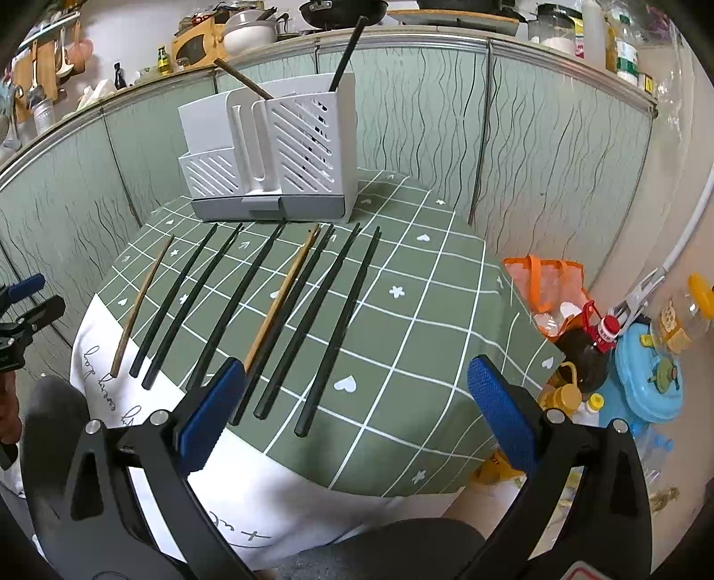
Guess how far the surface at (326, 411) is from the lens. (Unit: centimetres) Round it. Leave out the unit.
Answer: 17
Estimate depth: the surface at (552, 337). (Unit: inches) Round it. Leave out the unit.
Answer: 17
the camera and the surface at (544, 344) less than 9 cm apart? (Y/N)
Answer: N.
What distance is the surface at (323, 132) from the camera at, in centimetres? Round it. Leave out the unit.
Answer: 26
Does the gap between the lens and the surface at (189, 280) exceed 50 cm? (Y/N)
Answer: N.
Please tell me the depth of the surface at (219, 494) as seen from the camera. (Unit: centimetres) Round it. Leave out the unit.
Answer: 12
